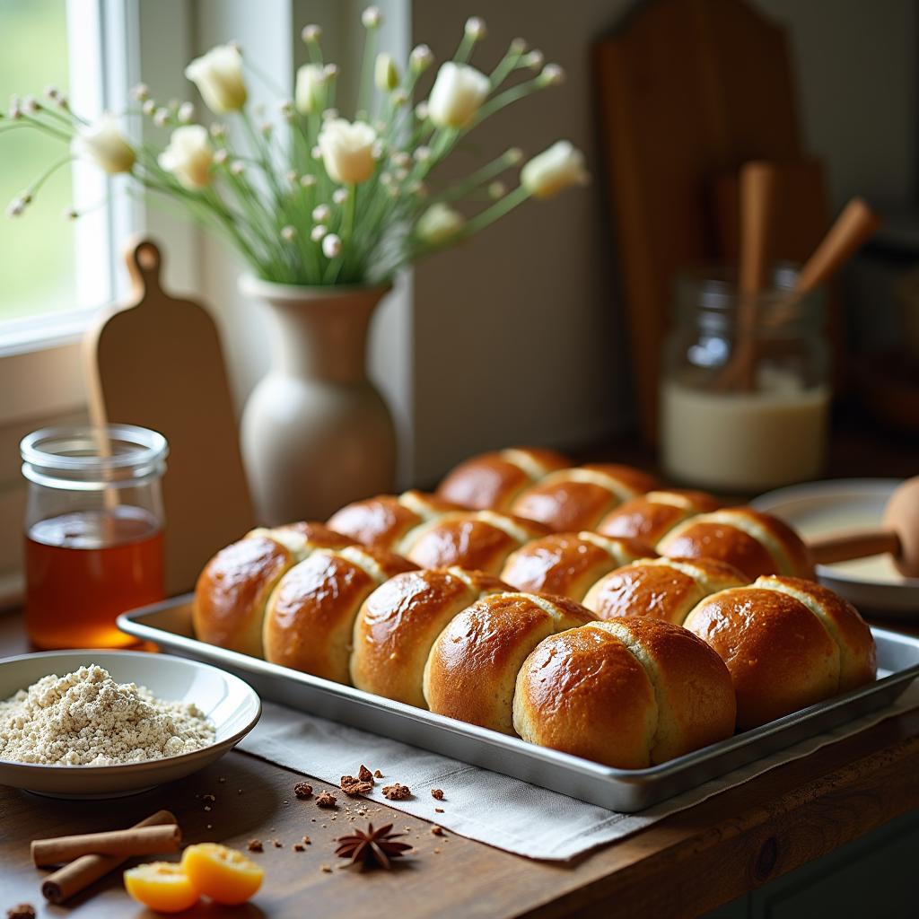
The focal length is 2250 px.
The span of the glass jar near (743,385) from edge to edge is 14 centimeters.
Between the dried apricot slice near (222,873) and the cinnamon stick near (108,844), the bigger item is the cinnamon stick.
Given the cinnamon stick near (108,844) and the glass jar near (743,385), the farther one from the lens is the glass jar.
